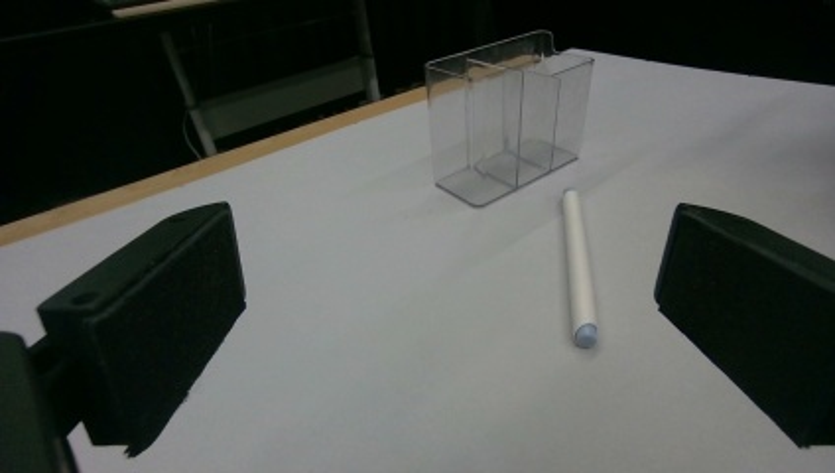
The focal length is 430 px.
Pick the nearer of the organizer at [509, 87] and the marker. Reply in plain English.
The marker is in front.

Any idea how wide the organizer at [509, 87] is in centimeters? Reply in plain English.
roughly 13.5 centimeters

